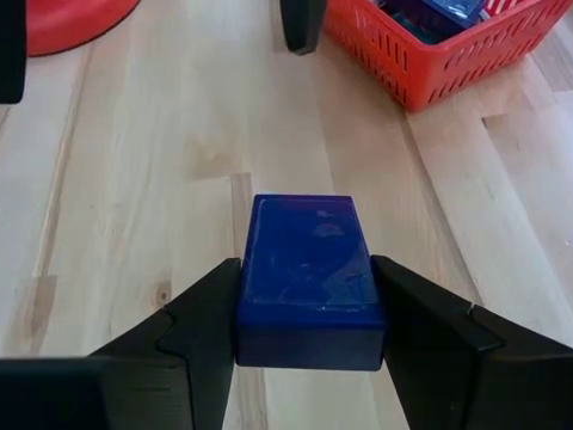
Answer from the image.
**Question:** Determine the physical width of the blue block at (310,314).
**Answer:** around 3 cm

**Question:** Along the viewing direction, how far away is the red basket?
**Answer:** around 19 cm

